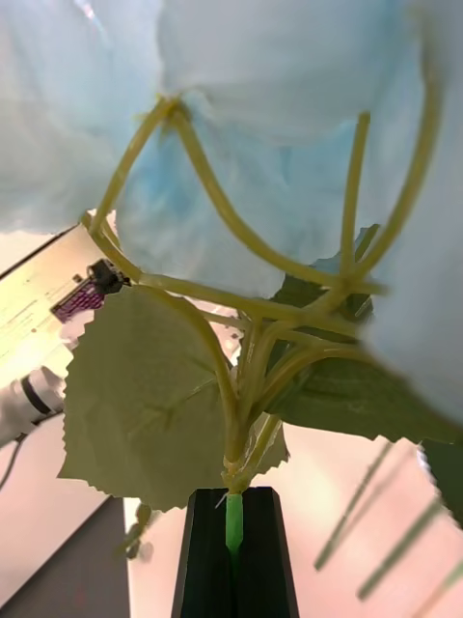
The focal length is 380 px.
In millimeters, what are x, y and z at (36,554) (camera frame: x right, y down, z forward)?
(-1218, 1565, 2399)

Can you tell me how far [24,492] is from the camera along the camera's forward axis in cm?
231.4

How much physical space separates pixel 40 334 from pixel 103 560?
1267mm

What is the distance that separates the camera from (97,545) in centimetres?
219.7

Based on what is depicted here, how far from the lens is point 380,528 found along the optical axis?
1.197ft

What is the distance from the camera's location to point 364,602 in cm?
32.7

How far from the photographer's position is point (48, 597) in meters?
2.129

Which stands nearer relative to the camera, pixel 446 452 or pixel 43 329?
pixel 446 452

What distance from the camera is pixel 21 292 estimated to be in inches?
73.49

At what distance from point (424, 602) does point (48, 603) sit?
2.543 meters

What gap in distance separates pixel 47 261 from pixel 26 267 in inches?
4.46

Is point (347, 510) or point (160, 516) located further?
point (160, 516)

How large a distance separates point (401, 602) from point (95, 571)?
2.220m

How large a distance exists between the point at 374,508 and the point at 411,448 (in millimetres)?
75

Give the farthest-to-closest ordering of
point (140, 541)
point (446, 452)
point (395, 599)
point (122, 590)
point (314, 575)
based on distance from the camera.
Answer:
point (122, 590) > point (140, 541) > point (314, 575) > point (395, 599) > point (446, 452)

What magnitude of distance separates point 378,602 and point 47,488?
255.1 cm

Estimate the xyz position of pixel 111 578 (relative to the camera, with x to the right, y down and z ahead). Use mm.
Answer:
(-575, 1343, 1874)

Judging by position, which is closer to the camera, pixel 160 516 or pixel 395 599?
pixel 395 599

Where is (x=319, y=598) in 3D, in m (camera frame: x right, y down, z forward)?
(0.088, 0.273, 0.355)

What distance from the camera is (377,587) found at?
1.077 ft

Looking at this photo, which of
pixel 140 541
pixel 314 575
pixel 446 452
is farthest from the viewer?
pixel 140 541

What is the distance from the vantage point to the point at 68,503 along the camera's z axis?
95.68 inches

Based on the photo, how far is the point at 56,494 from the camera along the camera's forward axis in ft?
7.845
